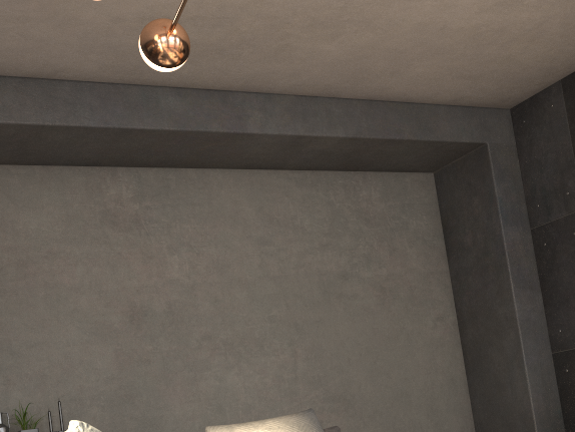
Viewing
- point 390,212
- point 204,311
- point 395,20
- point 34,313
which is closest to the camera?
point 395,20

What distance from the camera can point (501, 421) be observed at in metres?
7.00

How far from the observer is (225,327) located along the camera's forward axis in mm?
6541

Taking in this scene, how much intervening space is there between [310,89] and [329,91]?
0.53ft

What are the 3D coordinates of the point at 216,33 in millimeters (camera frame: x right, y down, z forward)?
(-410, -1052, 5410)

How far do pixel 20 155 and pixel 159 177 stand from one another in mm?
1036

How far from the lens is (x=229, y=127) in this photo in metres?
6.17

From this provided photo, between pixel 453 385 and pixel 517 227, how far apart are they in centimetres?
142

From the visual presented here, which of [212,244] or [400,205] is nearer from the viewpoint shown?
[212,244]

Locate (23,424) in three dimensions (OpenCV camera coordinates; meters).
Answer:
(-1.67, 1.31, 5.53)

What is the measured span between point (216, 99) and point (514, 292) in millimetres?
2747

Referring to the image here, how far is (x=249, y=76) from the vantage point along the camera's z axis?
6073 mm

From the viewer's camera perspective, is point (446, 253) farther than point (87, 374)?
Yes

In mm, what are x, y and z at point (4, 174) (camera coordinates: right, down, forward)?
(-1909, -265, 6143)

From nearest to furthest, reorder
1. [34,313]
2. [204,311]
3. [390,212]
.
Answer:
[34,313], [204,311], [390,212]

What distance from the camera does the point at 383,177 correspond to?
7579 millimetres

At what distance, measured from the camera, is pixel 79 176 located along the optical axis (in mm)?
6377

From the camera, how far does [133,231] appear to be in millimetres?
6440

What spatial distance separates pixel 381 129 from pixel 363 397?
6.81 feet

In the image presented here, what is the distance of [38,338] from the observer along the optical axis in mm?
5915

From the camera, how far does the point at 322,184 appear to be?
7.28 metres

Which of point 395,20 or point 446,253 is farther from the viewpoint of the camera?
point 446,253

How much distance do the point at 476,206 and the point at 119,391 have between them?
3.26m
